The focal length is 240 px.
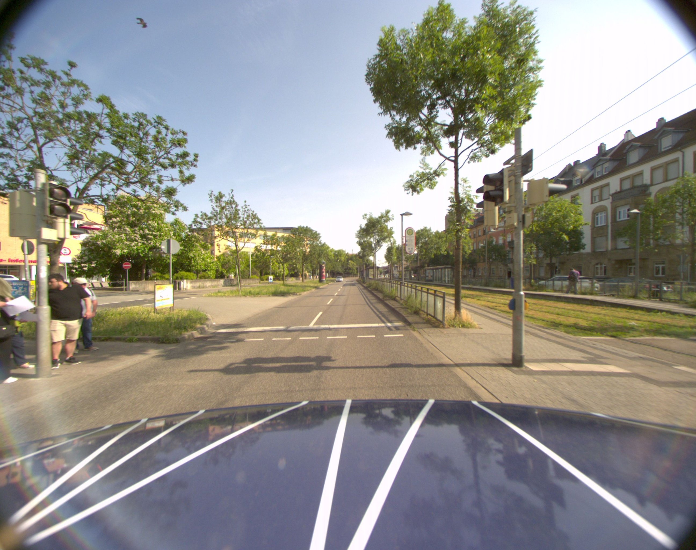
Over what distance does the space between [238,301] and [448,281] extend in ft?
100

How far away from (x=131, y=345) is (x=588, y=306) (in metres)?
18.2

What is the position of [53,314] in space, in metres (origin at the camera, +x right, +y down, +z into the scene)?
(-5.27, 0.66, 4.35)

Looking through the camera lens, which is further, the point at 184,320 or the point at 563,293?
the point at 563,293

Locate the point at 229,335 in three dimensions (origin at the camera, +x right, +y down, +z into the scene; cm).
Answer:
(-362, 175, 740)

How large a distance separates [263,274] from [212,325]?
50.5 metres

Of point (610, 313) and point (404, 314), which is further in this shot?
point (610, 313)

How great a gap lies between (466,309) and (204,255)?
2744 cm

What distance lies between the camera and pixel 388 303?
500 inches

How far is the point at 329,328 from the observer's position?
7787 mm

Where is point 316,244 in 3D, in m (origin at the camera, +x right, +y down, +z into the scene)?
(-5.75, -5.69, 42.44)

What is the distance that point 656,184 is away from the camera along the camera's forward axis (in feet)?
91.2

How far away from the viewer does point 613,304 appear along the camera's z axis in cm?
1126

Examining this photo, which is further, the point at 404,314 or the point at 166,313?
the point at 166,313

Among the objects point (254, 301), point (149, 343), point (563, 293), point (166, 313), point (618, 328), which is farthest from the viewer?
point (563, 293)

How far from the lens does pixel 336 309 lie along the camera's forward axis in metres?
12.2

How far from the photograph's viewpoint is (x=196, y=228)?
17.8 metres

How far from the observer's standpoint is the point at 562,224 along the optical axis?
18.2 metres

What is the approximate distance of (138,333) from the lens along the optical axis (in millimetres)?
6830

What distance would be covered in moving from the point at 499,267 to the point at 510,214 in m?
63.3

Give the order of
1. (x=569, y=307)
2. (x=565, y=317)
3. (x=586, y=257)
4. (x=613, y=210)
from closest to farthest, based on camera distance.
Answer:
1. (x=565, y=317)
2. (x=569, y=307)
3. (x=613, y=210)
4. (x=586, y=257)

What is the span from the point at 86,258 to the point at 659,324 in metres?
34.0

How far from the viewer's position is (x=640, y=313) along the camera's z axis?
987 centimetres
